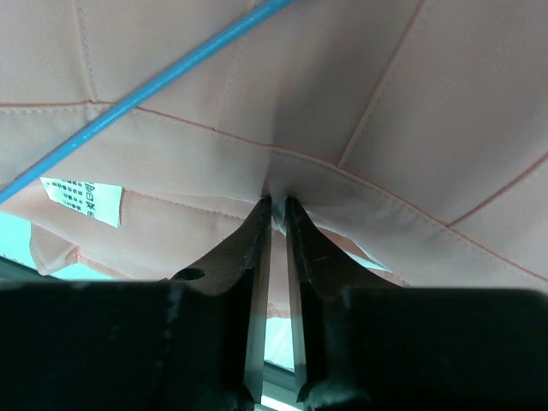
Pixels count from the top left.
Query: From this vantage point, how far off is the point at [322, 122]? Round it.
Result: Roughly 14 cm
Query: From this vantage point, how far off is the point at [124, 156]? Round it.
Result: Roughly 15 cm
Query: From this vantage point, how far off is the point at [498, 273]? Round it.
Result: Roughly 16 cm
